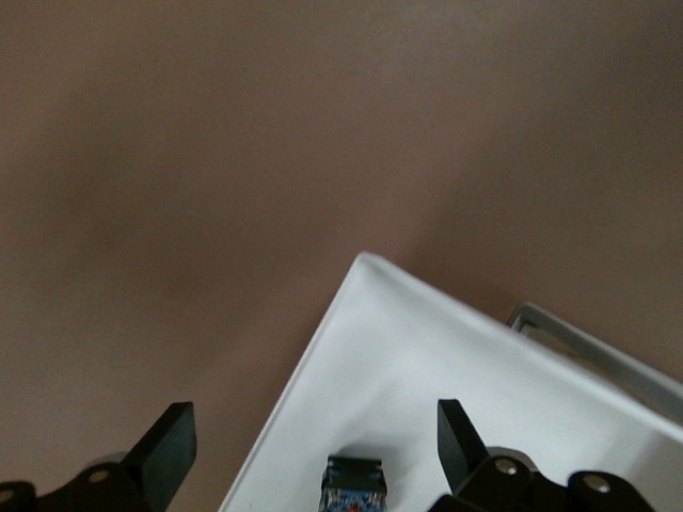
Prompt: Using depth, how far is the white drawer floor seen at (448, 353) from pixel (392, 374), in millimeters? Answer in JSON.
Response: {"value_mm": 34}

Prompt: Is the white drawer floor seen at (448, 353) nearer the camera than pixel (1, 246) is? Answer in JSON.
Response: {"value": true}

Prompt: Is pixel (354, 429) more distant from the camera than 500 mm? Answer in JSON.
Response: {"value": false}

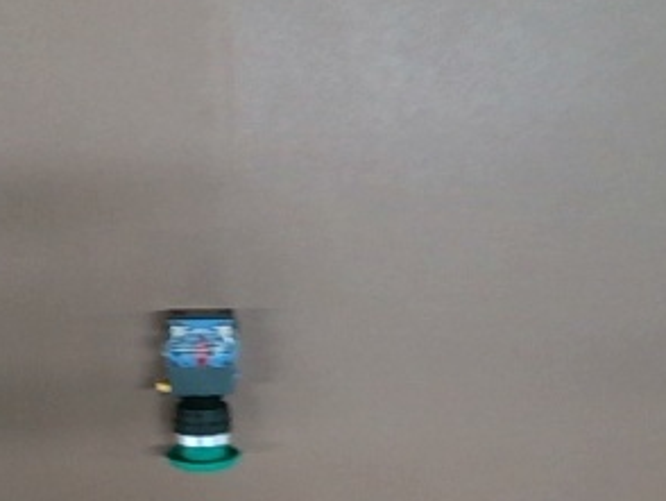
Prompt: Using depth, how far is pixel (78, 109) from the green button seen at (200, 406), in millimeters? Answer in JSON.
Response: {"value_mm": 156}

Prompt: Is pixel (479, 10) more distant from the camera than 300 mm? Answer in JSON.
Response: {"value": true}

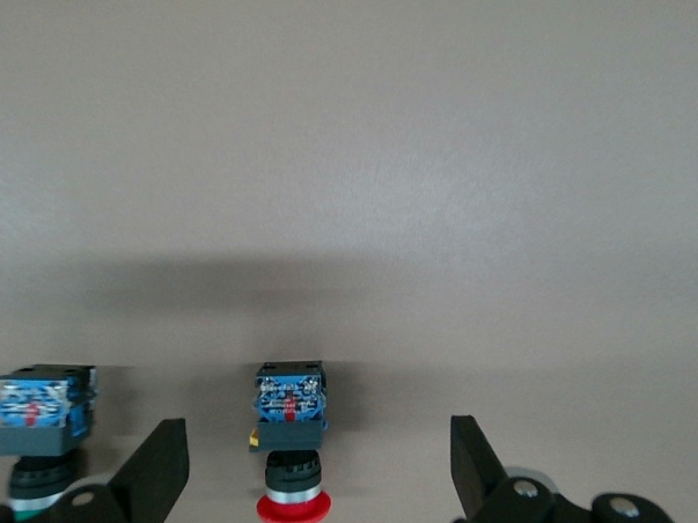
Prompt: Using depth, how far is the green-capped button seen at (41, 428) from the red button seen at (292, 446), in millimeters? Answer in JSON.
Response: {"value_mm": 126}

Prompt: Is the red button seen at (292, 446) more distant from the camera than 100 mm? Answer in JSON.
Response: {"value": true}

